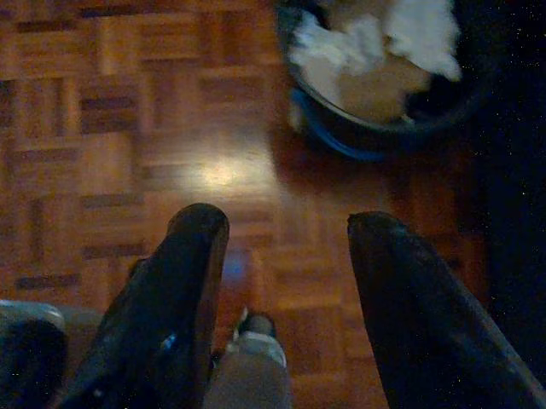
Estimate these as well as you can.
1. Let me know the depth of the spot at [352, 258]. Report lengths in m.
I'd estimate 0.104 meters.
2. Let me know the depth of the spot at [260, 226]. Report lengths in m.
I'd estimate 0.668 meters.
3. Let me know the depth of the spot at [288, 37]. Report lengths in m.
I'd estimate 0.479 meters.
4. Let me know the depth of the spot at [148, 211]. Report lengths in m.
I'd estimate 0.671 meters.
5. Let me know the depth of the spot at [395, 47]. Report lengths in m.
I'd estimate 0.452 meters.
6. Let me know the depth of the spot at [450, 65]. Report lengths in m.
I'd estimate 0.457 meters.
